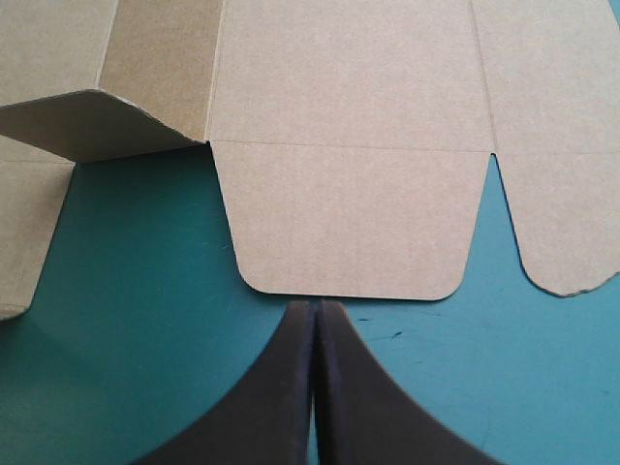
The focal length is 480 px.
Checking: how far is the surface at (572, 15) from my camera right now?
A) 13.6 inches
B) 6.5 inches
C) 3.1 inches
A)
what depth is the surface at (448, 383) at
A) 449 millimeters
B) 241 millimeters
B)
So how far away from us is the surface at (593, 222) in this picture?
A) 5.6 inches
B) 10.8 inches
B)
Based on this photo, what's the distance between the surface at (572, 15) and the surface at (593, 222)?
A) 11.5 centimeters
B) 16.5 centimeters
B)
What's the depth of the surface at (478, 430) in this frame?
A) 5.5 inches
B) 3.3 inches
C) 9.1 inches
C)
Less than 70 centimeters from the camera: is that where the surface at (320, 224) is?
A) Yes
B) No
A)
